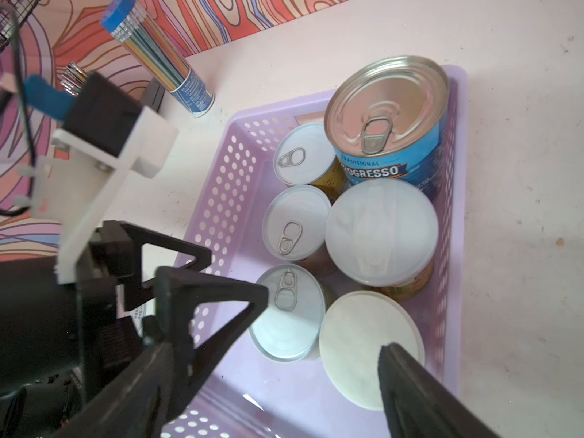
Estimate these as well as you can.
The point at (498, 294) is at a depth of 208 mm.
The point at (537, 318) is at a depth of 193 mm.
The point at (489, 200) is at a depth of 236 mm.
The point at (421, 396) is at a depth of 71 mm.
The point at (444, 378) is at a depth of 143 mm.
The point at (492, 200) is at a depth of 235 mm.
